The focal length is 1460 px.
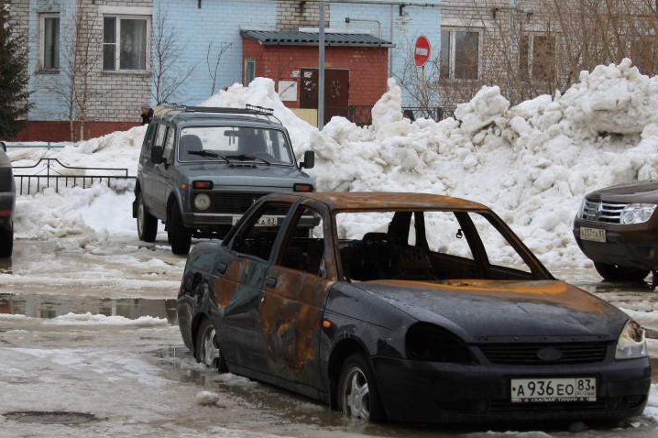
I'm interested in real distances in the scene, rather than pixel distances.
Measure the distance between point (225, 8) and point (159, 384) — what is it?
99.1ft

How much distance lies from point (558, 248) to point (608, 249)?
10.3ft

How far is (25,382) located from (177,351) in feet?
5.73

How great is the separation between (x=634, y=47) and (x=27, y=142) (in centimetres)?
1657

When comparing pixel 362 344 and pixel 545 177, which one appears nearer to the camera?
pixel 362 344

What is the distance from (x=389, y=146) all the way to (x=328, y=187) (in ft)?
4.34

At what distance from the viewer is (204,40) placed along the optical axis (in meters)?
38.6

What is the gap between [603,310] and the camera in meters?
8.16

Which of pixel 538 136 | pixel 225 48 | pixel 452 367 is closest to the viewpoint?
pixel 452 367

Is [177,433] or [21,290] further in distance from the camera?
[21,290]

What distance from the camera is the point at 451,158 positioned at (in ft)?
76.2

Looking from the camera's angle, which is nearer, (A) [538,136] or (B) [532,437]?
(B) [532,437]

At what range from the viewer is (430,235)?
423 inches

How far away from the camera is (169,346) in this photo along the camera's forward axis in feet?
35.5

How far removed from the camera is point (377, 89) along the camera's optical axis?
38770 millimetres

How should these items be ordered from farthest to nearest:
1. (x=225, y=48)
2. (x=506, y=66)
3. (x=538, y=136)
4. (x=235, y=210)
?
1. (x=225, y=48)
2. (x=506, y=66)
3. (x=538, y=136)
4. (x=235, y=210)

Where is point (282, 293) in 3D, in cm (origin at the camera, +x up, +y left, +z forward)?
(-45, 28, 873)

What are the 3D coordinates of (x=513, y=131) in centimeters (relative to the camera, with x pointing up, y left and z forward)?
(136, -288, 2276)

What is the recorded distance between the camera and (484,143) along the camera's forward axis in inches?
914

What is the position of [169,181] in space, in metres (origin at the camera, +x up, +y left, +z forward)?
(0.48, 2.05, 18.74)

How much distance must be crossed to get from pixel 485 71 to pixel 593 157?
9.88 m

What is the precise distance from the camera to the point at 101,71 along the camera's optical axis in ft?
125

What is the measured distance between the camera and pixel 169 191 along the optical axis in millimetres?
18661
